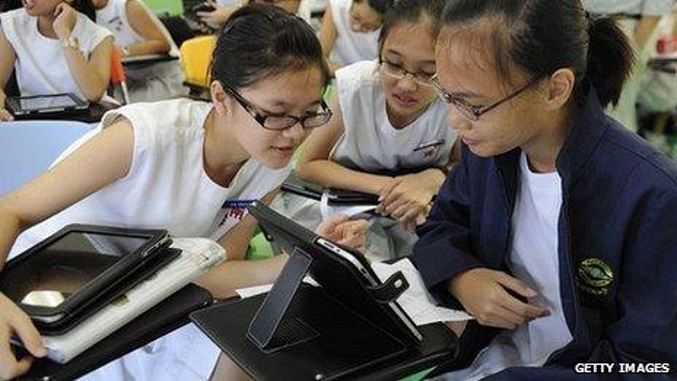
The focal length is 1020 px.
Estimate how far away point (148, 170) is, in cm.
144.7
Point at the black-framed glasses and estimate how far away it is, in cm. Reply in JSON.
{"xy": [474, 108], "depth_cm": 125.3}
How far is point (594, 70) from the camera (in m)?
1.30
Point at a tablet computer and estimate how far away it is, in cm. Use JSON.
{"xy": [337, 272], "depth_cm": 111.2}
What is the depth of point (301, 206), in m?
1.82
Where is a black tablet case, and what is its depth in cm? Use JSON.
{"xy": [320, 339], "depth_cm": 113.9}
